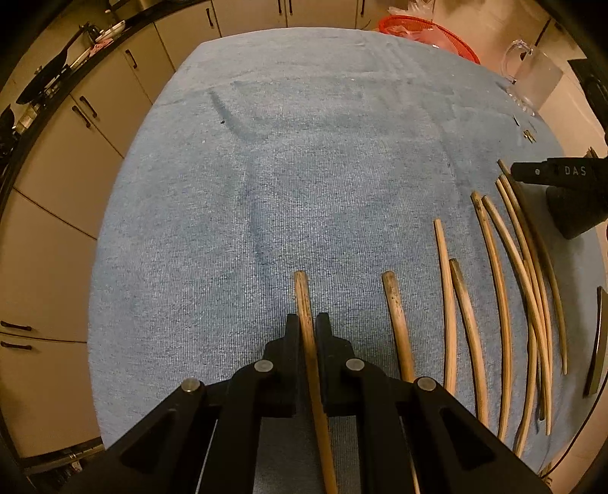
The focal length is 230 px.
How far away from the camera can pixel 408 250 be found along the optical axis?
12.9 centimetres

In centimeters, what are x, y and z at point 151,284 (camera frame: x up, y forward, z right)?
(-1.5, 12.4, -9.6)

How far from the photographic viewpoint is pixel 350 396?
69 mm

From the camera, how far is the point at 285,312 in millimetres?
119

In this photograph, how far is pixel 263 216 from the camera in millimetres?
135

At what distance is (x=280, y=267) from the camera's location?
12.6cm

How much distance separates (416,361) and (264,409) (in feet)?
0.292

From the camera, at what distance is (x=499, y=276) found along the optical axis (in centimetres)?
11.8

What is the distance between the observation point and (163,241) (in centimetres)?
13.2

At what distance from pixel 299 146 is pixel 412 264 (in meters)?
0.109

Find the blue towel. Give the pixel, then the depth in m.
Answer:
(266, 189), 0.140 m

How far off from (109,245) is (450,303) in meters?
0.238

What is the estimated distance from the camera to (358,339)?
0.381 ft

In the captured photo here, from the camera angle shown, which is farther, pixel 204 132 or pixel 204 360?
pixel 204 132

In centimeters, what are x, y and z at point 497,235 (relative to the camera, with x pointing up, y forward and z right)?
(1.9, 13.2, 14.9)

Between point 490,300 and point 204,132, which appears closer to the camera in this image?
point 490,300

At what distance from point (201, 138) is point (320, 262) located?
0.138 meters
